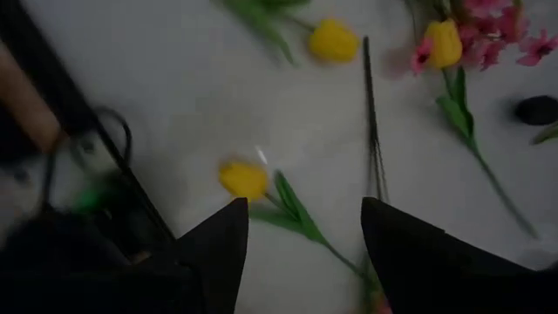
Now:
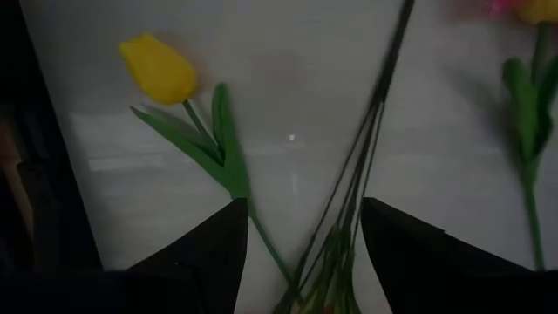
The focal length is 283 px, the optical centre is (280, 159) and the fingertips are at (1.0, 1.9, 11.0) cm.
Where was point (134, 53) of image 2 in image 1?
[230, 179]
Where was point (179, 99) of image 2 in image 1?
[261, 194]
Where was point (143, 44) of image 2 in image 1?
[234, 173]
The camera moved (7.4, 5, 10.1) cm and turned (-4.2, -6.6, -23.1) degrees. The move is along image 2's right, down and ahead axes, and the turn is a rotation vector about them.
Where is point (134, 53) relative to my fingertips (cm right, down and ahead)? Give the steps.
Match in image 1: (230, 179)
Lens distortion: small
Corrected for the turn = (230, 179) rotated by (4.2, 6.6, 23.1) degrees = (263, 144)
Disparity in x = 263 - 134 = 129 px
Pixels from centre = 263 - 280 = -17 px
Depth = (focal length * move right - pixels from centre * move ahead) / disparity = (283 * 7.4 - (-17) * 10.1) / 129 = (2094.2 - (-171.7)) / 129 = 2265.9 / 129 = 17.6 cm
Right of the camera = (x - centre x) * depth / focal length = (134 - 280) * 17.6 / 283 = -9.1 cm
Down from the camera = (y - centre y) * depth / focal length = (53 - 159) * 17.6 / 283 = -6.6 cm
From the fingertips = (right, down, depth) - fingertips = (-9.1, -6.6, 17.6) - (1.0, 1.9, 11.0) = (-10.1, -8.5, 6.6) cm
Between the fingers? no
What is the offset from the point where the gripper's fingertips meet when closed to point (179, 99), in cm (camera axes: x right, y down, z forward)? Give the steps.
Match in image 1: (261, 194)
Lens distortion: small
Corrected for the turn = (261, 194) rotated by (4.2, 6.6, 23.1) degrees = (285, 170)
Disparity in x = 285 - 179 = 106 px
Pixels from centre = 285 - 280 = 5 px
Depth = (focal length * move right - pixels from centre * move ahead) / disparity = (283 * 7.4 - 5 * 10.1) / 106 = (2094.2 - 50.5) / 106 = 2043.7 / 106 = 19.3 cm
Right of the camera = (x - centre x) * depth / focal length = (179 - 280) * 19.3 / 283 = -6.9 cm
Down from the camera = (y - centre y) * depth / focal length = (99 - 159) * 19.3 / 283 = -4.1 cm
From the fingertips = (right, down, depth) - fingertips = (-6.9, -4.1, 19.3) - (1.0, 1.9, 11.0) = (-7.9, -6.0, 8.3) cm
Between the fingers? no
